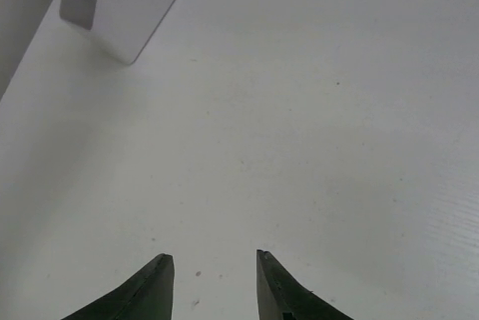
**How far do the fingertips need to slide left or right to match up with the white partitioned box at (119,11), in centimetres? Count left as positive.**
+12.3

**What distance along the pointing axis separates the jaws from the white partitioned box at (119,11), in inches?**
15.7

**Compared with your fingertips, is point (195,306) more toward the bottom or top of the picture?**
bottom

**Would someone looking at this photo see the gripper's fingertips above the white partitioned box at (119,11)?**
no

